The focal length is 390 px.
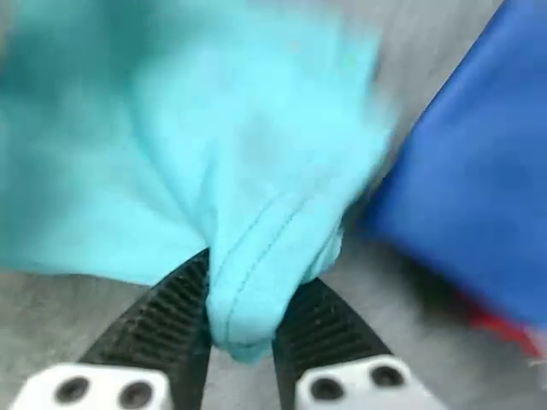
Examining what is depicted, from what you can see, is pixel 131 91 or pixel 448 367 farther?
pixel 448 367

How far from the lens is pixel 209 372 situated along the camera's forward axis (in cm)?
21.0

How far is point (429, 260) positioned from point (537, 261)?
0.041m

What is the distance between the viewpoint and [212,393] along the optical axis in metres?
0.210

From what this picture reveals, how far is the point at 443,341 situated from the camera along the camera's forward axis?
22.3 centimetres

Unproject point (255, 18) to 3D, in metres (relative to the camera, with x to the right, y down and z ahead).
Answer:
(-0.007, -0.090, 0.194)

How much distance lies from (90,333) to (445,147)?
0.200 m

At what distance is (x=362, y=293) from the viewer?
0.714 feet

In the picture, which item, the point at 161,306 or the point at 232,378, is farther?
the point at 232,378

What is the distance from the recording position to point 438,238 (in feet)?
0.551

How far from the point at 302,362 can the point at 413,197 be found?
11.2 cm

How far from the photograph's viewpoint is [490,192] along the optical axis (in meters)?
0.169

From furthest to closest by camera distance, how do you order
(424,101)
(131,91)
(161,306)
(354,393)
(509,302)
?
(424,101)
(131,91)
(509,302)
(161,306)
(354,393)

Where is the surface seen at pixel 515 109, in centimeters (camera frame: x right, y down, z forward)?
(11.3, -4.1, 17.8)

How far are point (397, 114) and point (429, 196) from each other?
6.3 cm

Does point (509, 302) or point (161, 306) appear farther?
point (509, 302)

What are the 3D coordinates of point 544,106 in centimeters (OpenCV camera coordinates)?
(12.4, -4.2, 17.4)

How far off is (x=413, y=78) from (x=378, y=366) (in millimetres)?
182

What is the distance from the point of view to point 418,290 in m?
0.220

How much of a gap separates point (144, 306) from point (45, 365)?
0.146 m

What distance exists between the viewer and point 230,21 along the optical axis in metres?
0.191

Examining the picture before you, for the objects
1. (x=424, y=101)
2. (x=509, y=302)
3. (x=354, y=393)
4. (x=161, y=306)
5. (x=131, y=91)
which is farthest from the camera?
(x=424, y=101)

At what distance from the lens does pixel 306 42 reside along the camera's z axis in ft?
0.640
